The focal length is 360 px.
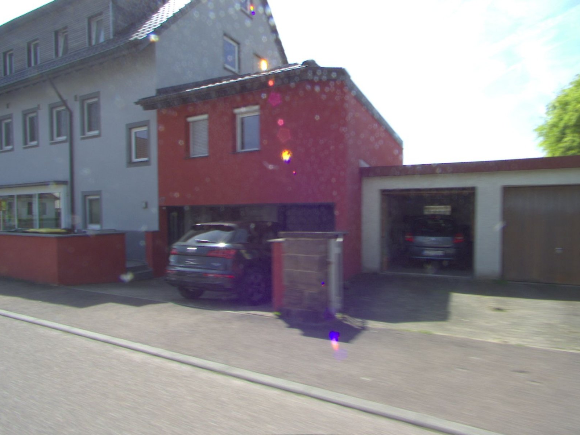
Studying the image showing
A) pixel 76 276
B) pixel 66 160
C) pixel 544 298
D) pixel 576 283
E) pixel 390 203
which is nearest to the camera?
pixel 544 298

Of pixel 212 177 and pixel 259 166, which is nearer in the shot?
pixel 259 166

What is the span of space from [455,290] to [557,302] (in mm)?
1741

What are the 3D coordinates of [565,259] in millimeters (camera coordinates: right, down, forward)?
(6032, 886, 7512)

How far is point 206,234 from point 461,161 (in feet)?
19.1

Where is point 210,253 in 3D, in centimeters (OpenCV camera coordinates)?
(-147, 65, 661)

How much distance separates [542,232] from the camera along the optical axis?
772 centimetres

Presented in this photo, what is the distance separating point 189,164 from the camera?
10.6m

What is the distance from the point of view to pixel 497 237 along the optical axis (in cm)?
791

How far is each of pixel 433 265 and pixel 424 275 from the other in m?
1.78

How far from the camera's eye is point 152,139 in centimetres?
1134

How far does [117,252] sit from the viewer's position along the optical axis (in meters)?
10.1

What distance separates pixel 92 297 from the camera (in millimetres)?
7322

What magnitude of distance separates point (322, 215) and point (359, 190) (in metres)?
2.06

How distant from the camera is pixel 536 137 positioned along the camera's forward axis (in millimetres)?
13326

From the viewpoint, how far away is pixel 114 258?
9986 mm

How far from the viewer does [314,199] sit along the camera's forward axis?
854cm

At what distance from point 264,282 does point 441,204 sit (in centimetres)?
932

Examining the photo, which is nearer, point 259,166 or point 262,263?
point 262,263

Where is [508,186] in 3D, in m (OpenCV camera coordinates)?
(4.96, -0.68, 7.87)

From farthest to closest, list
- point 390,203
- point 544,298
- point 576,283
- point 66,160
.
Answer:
point 66,160
point 390,203
point 576,283
point 544,298

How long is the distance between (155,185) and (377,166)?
273 inches

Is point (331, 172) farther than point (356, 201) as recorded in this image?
No
